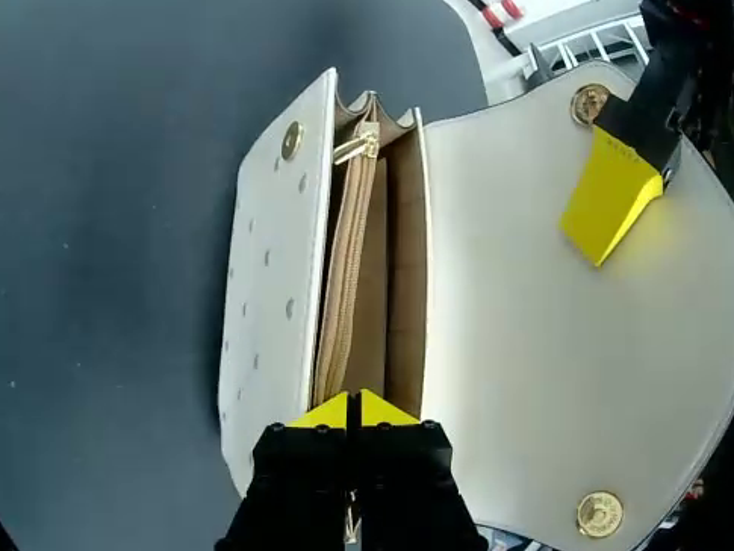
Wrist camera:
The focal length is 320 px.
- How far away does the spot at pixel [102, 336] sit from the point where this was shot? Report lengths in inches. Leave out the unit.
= 5.8
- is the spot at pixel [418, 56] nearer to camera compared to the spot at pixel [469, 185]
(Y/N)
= N
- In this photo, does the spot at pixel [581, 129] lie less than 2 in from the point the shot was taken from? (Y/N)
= N
